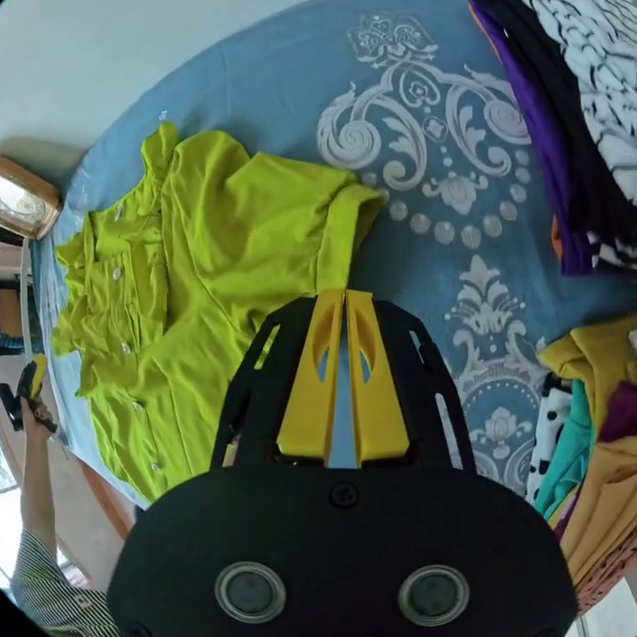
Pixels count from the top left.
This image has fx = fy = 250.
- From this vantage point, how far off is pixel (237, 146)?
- Approx. 0.259 m
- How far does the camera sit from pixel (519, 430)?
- Approx. 0.187 m
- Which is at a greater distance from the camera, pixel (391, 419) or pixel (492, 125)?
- Pixel (492, 125)
